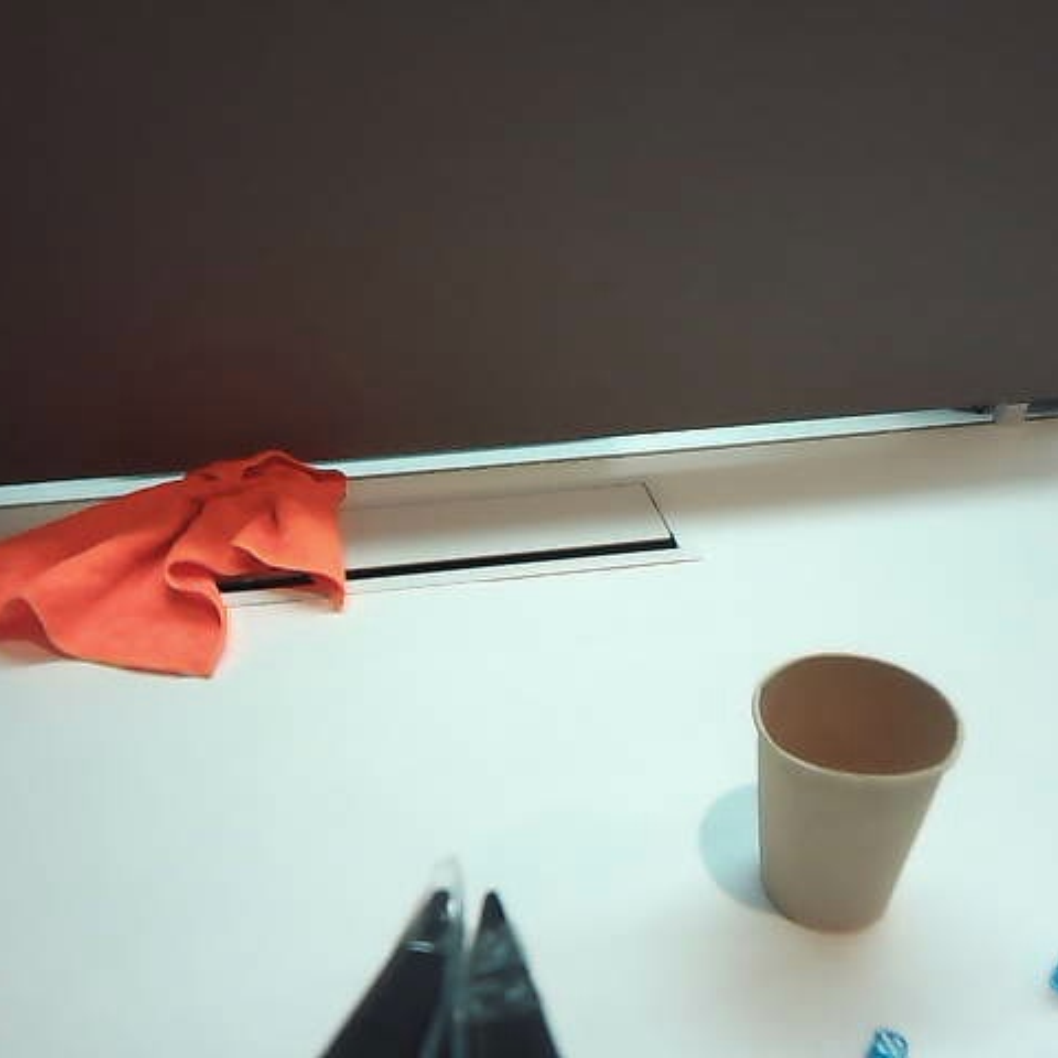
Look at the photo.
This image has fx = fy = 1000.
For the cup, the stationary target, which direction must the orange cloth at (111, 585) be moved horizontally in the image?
Right
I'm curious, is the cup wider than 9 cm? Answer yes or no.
No
